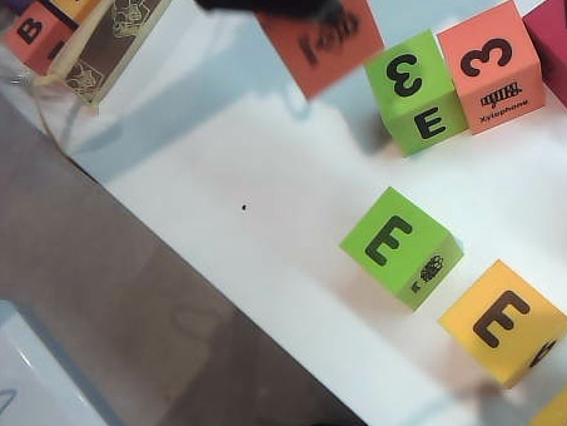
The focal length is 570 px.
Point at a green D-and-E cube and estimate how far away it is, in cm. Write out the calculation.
Location: (397, 242)
Endpoints: (366, 215), (441, 279)
Size in pixels = sqrt((441 - 366)^2 + (279 - 215)^2) = 99 px
Actual size ≈ 6.5 cm
Depth = focal length * actual size / size in pixels = 570 * 6.5 / 99 = 37.4 cm
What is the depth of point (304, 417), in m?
1.201
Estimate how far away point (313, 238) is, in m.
0.421
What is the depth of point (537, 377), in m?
0.343
